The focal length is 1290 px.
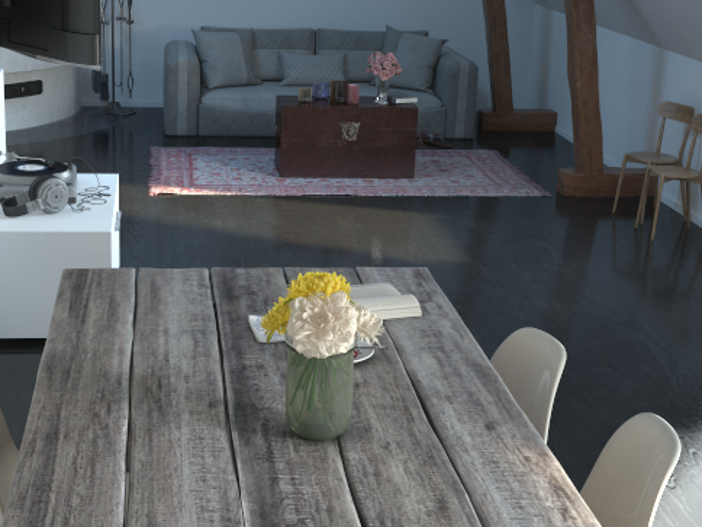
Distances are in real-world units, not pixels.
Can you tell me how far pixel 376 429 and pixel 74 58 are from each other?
3335 mm

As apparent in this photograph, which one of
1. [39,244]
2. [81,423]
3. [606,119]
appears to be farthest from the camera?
[606,119]

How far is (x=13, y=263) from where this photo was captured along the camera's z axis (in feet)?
17.4

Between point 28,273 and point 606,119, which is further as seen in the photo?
point 606,119

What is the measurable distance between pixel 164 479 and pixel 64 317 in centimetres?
102

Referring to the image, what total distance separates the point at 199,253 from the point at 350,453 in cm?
423

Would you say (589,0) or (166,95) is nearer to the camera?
(589,0)

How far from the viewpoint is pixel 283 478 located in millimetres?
2605

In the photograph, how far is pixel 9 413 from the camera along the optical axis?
4.75m

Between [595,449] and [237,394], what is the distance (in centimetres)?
207

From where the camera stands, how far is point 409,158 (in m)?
8.73

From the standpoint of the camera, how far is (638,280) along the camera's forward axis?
6716mm

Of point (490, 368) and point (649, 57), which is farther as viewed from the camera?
point (649, 57)

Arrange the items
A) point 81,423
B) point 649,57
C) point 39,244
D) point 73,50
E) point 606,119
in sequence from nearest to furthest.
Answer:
point 81,423 < point 39,244 < point 73,50 < point 649,57 < point 606,119

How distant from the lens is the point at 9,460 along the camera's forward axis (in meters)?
3.25

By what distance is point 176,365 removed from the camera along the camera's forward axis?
317 cm

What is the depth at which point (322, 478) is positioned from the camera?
2613 mm

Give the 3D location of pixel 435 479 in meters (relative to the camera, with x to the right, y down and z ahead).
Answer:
(0.17, 0.44, 2.63)

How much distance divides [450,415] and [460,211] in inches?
200

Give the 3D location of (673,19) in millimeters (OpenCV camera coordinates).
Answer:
(1910, -1445, 7698)

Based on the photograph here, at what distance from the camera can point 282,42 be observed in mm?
10364

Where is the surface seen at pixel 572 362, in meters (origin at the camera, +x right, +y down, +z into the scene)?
(0.94, 0.42, 5.53)

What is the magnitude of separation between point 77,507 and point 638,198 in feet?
21.6
